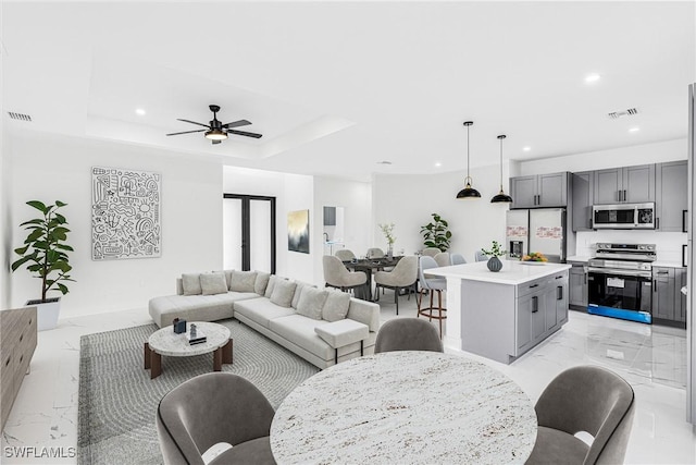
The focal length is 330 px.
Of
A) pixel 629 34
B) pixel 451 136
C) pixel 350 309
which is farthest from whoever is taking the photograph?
pixel 451 136

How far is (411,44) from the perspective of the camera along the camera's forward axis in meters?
2.40

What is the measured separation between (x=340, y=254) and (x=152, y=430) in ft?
16.0

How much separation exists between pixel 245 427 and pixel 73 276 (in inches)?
213

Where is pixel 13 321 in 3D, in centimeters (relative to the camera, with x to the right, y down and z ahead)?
(-285, 76, 285)

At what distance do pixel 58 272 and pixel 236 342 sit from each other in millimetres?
3392

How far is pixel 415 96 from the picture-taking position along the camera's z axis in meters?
3.35

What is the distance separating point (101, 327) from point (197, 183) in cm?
292

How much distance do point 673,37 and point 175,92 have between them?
4.53 metres

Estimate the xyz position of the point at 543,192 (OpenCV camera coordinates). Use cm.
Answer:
(340, -70, 582)

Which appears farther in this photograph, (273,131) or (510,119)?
(273,131)

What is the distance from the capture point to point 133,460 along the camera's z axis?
205cm

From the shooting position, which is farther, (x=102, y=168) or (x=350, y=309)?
(x=102, y=168)

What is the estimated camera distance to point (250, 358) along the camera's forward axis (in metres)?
3.60

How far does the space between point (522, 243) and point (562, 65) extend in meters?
3.88

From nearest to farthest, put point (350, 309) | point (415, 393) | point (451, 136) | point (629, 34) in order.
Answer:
point (415, 393) → point (629, 34) → point (350, 309) → point (451, 136)

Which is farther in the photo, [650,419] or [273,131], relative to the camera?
[273,131]

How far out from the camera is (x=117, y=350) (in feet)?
12.5

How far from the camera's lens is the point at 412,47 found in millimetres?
2443

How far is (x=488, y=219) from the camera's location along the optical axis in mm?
6910

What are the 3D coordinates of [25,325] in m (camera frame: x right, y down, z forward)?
(-2.90, 0.83, 3.00)

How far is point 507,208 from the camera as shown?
652cm

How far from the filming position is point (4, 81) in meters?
2.91
